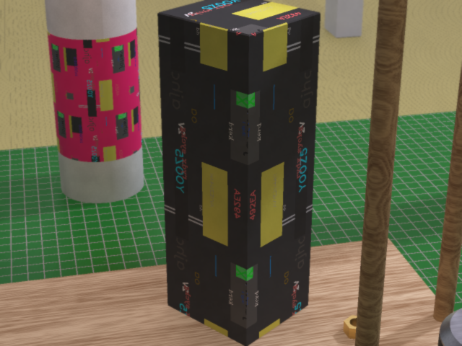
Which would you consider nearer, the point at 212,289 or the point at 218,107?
the point at 218,107

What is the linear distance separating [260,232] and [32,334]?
175 mm

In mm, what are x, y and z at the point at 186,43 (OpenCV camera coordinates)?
(-27, -79, 550)

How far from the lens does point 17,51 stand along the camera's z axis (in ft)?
11.115

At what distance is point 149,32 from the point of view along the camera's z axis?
142.71 inches

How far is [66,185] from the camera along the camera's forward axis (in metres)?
0.810

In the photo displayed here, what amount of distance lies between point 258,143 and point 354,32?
3.080 meters

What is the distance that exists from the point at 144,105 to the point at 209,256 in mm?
2298

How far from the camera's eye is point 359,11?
3.515 m

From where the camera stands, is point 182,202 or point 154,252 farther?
point 154,252

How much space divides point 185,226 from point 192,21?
14.3cm

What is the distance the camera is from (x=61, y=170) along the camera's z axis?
31.92 inches

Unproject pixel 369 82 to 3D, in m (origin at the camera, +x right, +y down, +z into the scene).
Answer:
(0.472, -0.307, 3.068)

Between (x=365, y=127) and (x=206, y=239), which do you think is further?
(x=365, y=127)

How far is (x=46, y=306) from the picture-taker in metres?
0.649

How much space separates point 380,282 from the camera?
1.603 feet

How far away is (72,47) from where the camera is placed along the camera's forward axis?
2.442 feet
